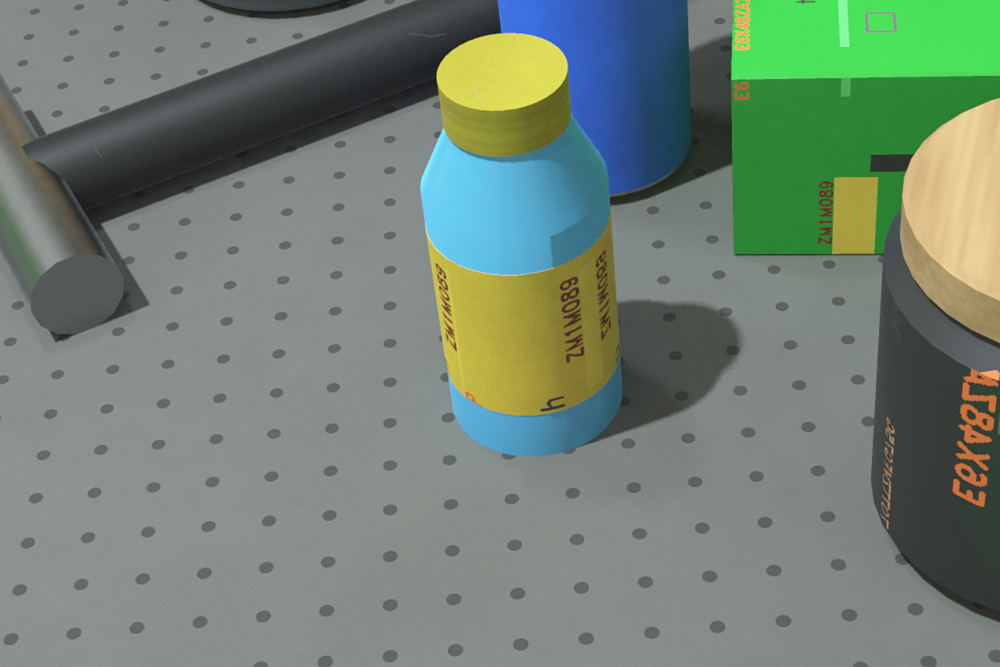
Work out how far the bottle @ x=521, y=251 is from the camera's viewpoint. In centimetres, please. Leave out the unit.

45.9

What's the distance to pixel x=948, y=314 from the camera position in centimetres? Leave out the unit.

41.0

How much farther from the camera is pixel x=869, y=299 than pixel x=981, y=249 in centimetres? Leave out the unit.

13.4

How much further from the lens than pixel x=423, y=474 is pixel x=319, y=119 in centimetres? Leave out the unit.

10.5

Pixel x=223, y=636: less than 60 cm from camera?

Yes

What is the distance between the camera and pixel x=55, y=180 in centimetres? Leave out the unit.

57.1

Say how far the bottle @ x=521, y=251 is from pixel x=223, y=636. In centimetres, please. Leave out the unit.

11.6

